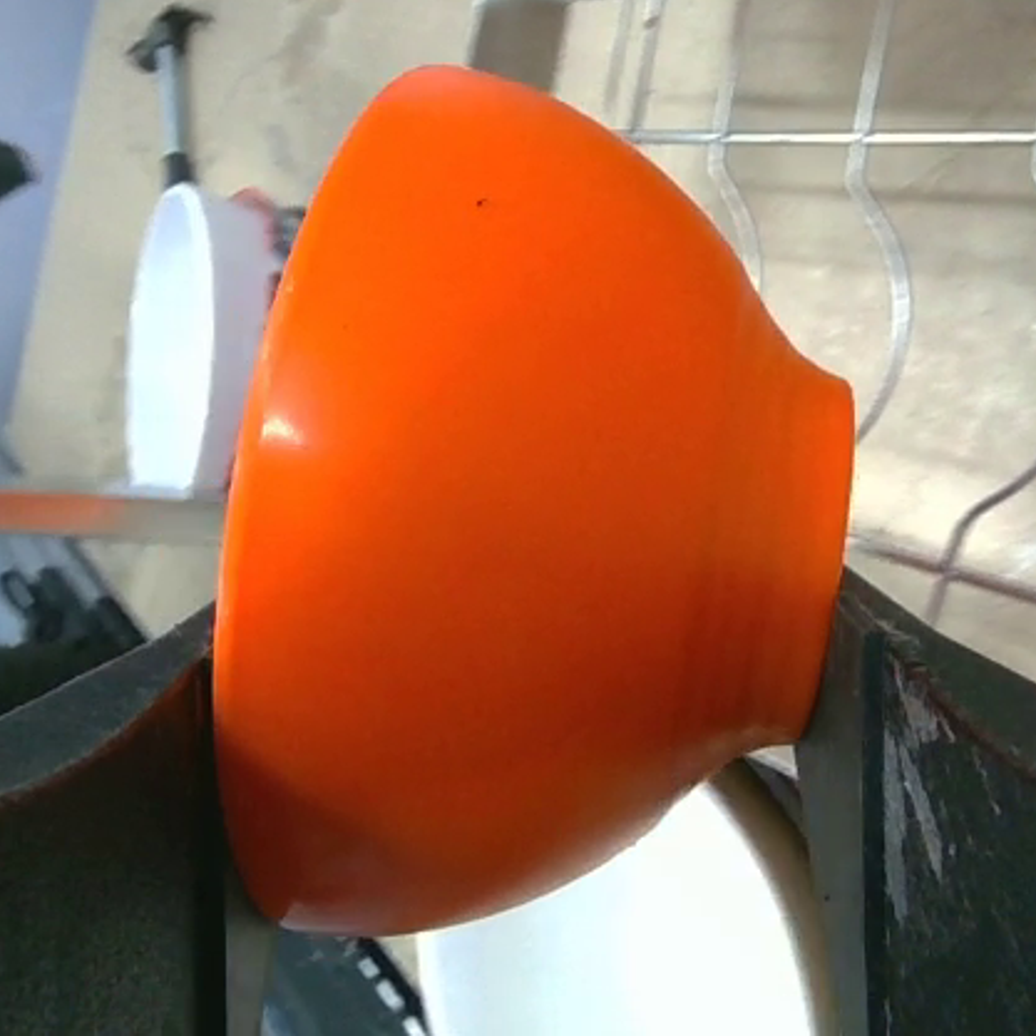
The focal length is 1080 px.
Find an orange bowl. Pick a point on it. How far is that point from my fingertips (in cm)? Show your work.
Where the fingertips would meet: at (549, 568), depth ≈ 15.0 cm
Orange bowl: at (537, 508), depth ≈ 9.6 cm
Ahead = object depth - fingertip depth = 9.6 - 15.0 = -5.4 cm
Right of the fingertips ≈ 0.0 cm
Down from the fingertips ≈ -1.1 cm
Distance = sqrt(ahead^2 + right^2 + down^2) = sqrt((-5.4)^2 + 0.0^2 + (-1.1)^2) = 5.5 cm
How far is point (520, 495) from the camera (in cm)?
9.5
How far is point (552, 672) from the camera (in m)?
0.10
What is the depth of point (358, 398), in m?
0.09
